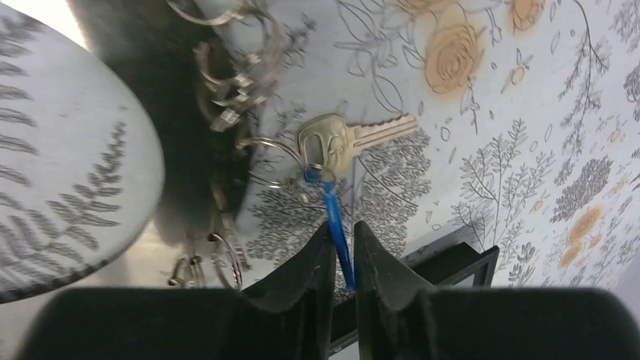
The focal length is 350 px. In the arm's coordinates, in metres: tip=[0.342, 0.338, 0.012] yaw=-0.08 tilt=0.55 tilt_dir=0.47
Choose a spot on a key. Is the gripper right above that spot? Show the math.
Key: pixel (346, 139)
Going straight down, the gripper lands at: (344, 226)
Error right in the image ≈ 0.005 m
Error up in the image ≈ 0.039 m
Image right, in the arm's axes = (cos(yaw), sin(yaw)) = (cos(-0.08), sin(-0.08)) = (0.997, -0.080)
Image up, in the arm's axes = (-sin(yaw), cos(yaw)) = (0.080, 0.997)
Move = error right × image right + error up × image up = 0.005 × (0.997, -0.080) + 0.039 × (0.080, 0.997) = (0.008, 0.038) m
Goal = tip + move = (0.342, 0.338) + (0.008, 0.038) = (0.350, 0.376) m
Distance to move = √(0.008² + 0.038²) = 0.039 m
Lined up (within 0.02 m)? 0.039 ≥ 0.02, so no
